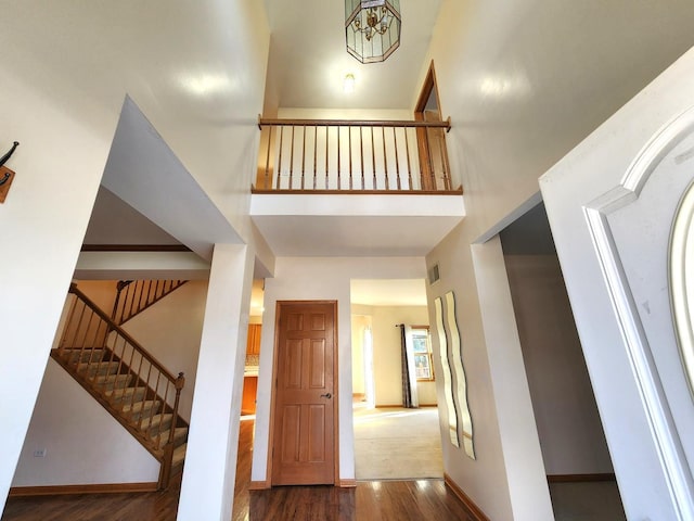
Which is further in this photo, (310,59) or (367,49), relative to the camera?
(310,59)

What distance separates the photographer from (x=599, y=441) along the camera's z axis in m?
3.40

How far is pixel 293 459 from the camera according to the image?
11.0 ft

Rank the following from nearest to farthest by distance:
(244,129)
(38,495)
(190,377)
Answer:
(244,129) → (38,495) → (190,377)

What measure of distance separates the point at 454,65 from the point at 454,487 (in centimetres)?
451

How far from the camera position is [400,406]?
796cm

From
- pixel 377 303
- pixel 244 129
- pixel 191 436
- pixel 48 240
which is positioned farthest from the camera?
pixel 377 303

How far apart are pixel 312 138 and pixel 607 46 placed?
156 inches

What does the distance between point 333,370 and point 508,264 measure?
8.89ft

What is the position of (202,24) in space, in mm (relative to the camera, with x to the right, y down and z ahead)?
(-865, -1410, 1694)

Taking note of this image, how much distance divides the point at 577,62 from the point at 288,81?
13.8ft

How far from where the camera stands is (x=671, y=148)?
685 millimetres

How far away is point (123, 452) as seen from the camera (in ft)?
11.0

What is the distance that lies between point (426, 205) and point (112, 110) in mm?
2408

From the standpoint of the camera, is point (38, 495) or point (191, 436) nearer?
point (191, 436)

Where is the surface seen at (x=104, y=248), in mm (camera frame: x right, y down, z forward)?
(-2776, -143, 3246)

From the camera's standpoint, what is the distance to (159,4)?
4.18 feet

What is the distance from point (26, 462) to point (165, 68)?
470 centimetres

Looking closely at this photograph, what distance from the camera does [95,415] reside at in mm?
3453

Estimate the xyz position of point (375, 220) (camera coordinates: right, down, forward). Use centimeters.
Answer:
(29, -40, 285)

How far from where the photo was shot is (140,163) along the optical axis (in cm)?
145

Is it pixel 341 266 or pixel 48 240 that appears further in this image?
pixel 341 266

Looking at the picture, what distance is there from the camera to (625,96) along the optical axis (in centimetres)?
122
